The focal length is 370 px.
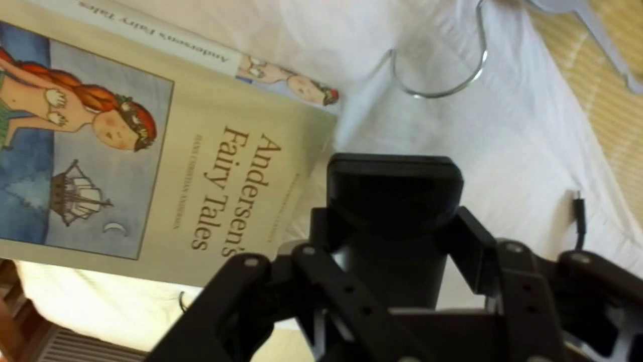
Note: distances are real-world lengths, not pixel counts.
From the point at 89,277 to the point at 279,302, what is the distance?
162mm

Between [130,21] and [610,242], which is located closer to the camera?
[130,21]

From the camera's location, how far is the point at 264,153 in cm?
19.1

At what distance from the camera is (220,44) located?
162 millimetres

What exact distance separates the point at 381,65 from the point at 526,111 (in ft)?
0.38

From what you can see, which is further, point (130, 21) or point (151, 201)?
point (151, 201)

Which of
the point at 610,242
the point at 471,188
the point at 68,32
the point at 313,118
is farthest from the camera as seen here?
the point at 610,242

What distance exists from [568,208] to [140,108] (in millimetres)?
295

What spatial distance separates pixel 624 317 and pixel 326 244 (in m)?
0.09

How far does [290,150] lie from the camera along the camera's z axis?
194 mm

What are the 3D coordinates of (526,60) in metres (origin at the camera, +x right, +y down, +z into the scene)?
(0.131, -0.079, 0.237)

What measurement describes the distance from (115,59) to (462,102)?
18.1 cm

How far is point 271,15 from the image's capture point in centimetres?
16.1

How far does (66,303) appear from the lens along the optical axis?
227 mm

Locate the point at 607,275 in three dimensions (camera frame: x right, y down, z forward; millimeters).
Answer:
(83, 27, 107)

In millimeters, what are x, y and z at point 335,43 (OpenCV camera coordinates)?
(6, -66, 175)

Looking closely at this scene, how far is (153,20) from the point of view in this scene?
154 mm

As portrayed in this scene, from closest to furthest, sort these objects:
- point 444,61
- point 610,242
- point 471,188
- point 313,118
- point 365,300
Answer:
point 365,300, point 313,118, point 444,61, point 471,188, point 610,242

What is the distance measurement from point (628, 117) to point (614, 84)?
0.03 metres

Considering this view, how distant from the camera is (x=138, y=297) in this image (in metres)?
0.23

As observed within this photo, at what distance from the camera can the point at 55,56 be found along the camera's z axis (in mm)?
149

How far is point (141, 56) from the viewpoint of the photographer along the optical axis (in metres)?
0.15

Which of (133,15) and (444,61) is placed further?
(444,61)
